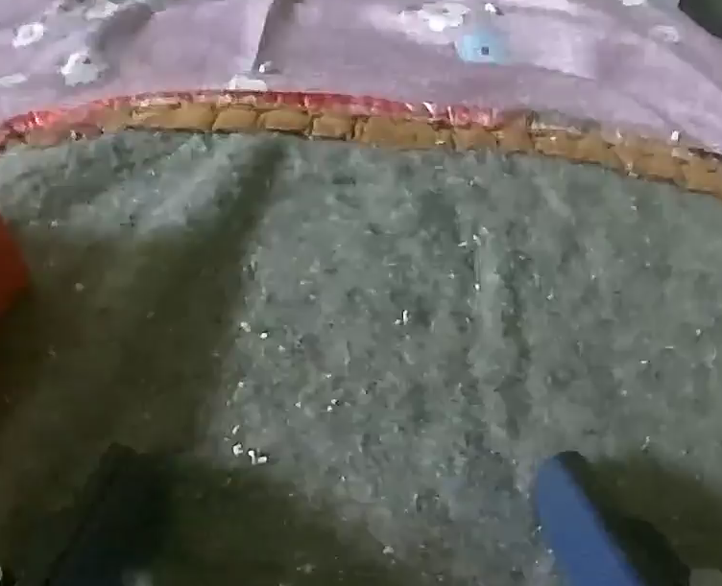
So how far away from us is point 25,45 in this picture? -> About 25.0 centimeters from the camera.
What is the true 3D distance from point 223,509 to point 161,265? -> About 6.7 centimeters, straight-line.
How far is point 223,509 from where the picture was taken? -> Approximately 11.1 centimeters.
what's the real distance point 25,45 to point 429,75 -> Straight line: 20.6 centimeters.
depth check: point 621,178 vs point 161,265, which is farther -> I think point 621,178.
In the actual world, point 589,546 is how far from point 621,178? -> 12.4 centimeters or so.
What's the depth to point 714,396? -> Approximately 12.9 centimeters.
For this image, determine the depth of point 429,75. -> That's 21.2 centimeters.
